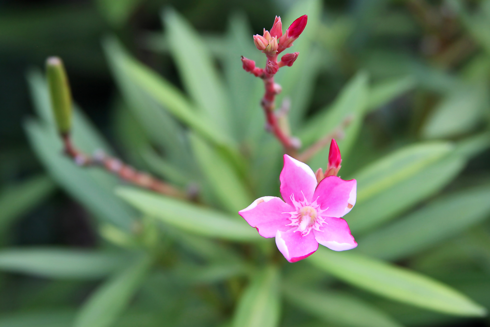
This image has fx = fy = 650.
Is the flower center near (306, 216) small enough across to fit a 30 mm opening? (Y/N) Answer: Y.
Tell me the width of the pink flower in the real world. Answer: Around 43 mm, I'd say.
How much distance separates the camera from the cluster of buds near (268, 73)? Answer: It's 261 mm away.
What length does the cluster of buds near (268, 73) have? Answer: Approximately 55 mm.
How wide must the gripper open to fit around the green seed pod? Answer: My estimate is 10 mm.
Could you tell me how far apart the green seed pod near (60, 93) and the pink flower near (305, 212) really are? Answer: Straight line: 146 mm.
I need to know which of the green seed pod and the flower center near (306, 216) is farther from the camera. Answer: My answer is the green seed pod.
